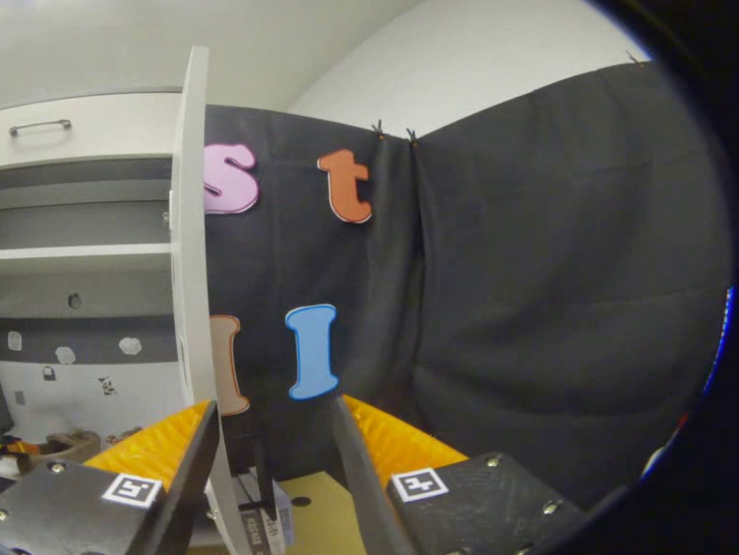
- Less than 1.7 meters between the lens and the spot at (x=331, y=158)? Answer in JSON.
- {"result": true}
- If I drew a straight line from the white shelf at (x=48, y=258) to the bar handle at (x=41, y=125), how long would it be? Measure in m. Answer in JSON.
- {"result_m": 0.269}
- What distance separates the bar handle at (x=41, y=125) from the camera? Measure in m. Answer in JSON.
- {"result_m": 0.229}
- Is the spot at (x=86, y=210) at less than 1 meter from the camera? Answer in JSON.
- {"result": true}
